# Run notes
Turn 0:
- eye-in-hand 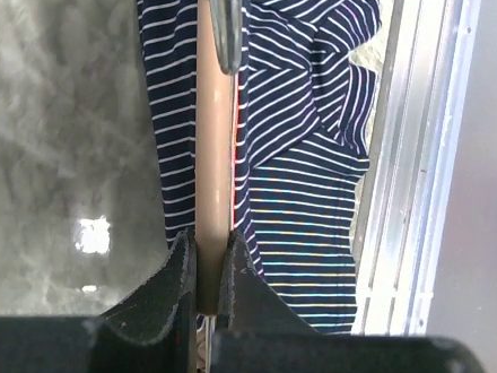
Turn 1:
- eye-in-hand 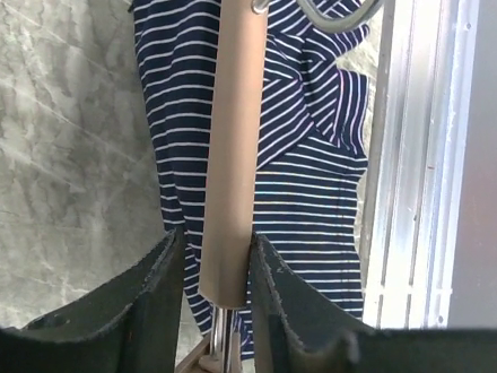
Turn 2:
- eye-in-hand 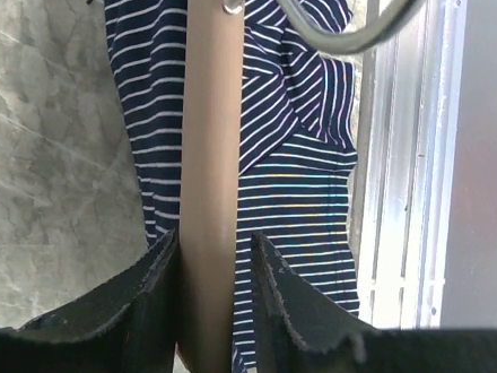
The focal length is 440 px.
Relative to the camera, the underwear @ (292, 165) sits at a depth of 27.9 centimeters.
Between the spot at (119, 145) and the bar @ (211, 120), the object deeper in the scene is the spot at (119, 145).
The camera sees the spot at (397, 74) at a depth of 32.5 centimeters.
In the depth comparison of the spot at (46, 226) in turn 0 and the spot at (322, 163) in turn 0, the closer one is the spot at (46, 226) in turn 0.
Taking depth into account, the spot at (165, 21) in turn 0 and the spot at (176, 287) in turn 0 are 14.8 centimeters apart.
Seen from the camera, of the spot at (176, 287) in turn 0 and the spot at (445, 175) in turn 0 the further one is the spot at (445, 175) in turn 0.
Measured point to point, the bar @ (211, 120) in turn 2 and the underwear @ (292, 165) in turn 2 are 15.5 centimeters apart.
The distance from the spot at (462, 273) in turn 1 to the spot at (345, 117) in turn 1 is 17.7 centimeters.
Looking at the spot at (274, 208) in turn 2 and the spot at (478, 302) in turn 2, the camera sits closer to the spot at (274, 208) in turn 2.
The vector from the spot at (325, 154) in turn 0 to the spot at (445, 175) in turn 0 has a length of 13.9 centimeters.
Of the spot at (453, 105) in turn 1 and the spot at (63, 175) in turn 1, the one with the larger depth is the spot at (453, 105) in turn 1.
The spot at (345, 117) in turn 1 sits 30.9 centimeters from the camera.
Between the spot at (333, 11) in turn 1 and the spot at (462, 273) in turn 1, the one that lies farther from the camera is the spot at (462, 273) in turn 1.
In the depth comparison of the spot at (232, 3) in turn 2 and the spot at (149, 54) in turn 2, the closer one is the spot at (232, 3) in turn 2.
